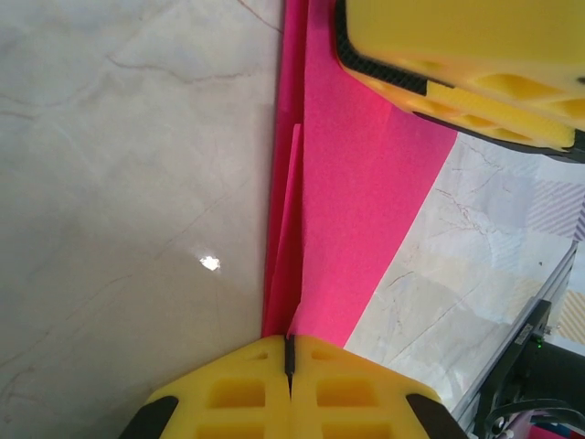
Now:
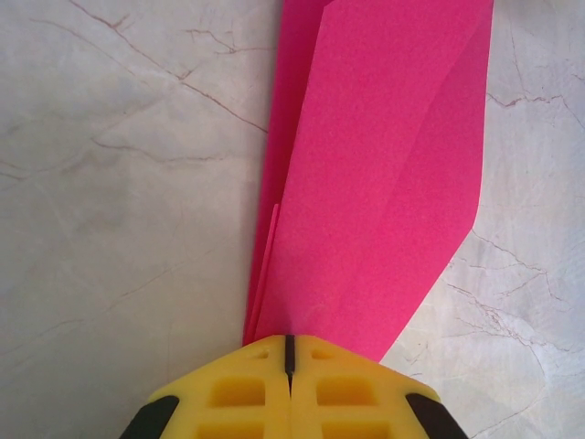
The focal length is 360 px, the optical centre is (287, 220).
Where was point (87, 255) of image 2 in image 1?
[124, 204]
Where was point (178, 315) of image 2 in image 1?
[222, 254]
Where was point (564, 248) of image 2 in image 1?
hidden
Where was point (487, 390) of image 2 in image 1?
[455, 276]
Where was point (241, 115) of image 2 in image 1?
[265, 19]
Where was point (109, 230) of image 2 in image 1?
[143, 172]
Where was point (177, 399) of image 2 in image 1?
on the gripper
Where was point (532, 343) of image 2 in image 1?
[487, 232]
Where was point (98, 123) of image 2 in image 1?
[111, 34]
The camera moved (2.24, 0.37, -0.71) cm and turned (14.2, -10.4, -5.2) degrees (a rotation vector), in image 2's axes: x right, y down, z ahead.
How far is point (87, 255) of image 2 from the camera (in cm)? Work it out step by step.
Match in image 1: (124, 204)
Lens distortion: small
Without the rotation = (124, 204) rotated by (-14.2, 10.4, 5.2) degrees = (194, 281)
Shift in x = 194 − 87 = 107 px
Pixels from centre = 194 − 287 = -93 px
Depth = (focal length × move right − pixels from centre × move ahead) / shift = (360 × 2.24 − (-93) × (-0.71)) / 107 = (806.4 − 66.03) / 107 = 740.37 / 107 = 6.9 cm
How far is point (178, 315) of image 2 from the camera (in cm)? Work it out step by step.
Match in image 1: (222, 254)
Lens distortion: small
Without the rotation = (222, 254) rotated by (-14.2, 10.4, 5.2) degrees = (279, 343)
Shift in x = 279 − 178 = 101 px
Pixels from centre = 279 − 287 = -8 px
Depth = (focal length × move right − pixels from centre × move ahead) / shift = (360 × 2.24 − (-8) × (-0.71)) / 101 = (806.4 − 5.68) / 101 = 800.72 / 101 = 7.9 cm
